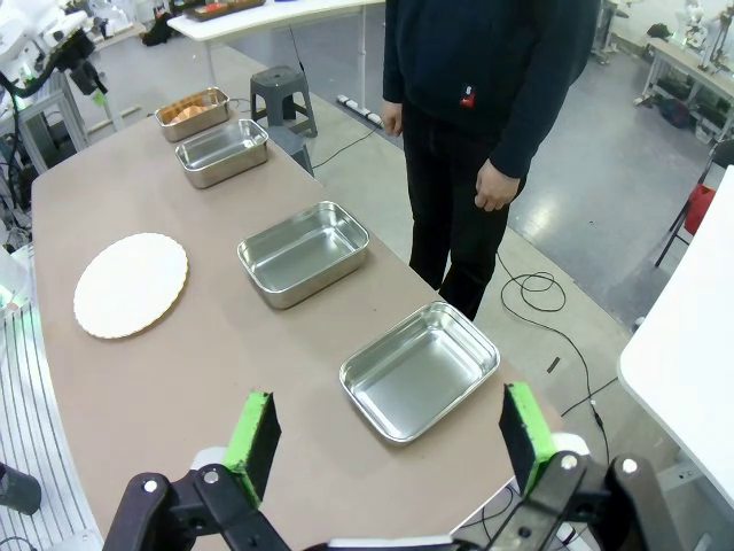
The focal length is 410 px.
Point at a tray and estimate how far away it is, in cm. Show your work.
Position in the image: (429, 362)
Edges: (364, 413), (473, 325)
Size in pixels = sqrt((473 - 364)**2 + (413 - 325)**2) = 140 px
Real size ~ 18.4 cm
Depth = focal length * real size / size in pixels = 410 * 18.4 / 140 = 53.9 cm
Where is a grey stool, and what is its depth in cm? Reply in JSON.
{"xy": [276, 85], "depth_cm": 210.1}
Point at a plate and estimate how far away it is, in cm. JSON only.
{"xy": [133, 280], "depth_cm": 63.1}
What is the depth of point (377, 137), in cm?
250.8
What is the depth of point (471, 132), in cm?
82.7
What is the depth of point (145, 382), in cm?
52.7
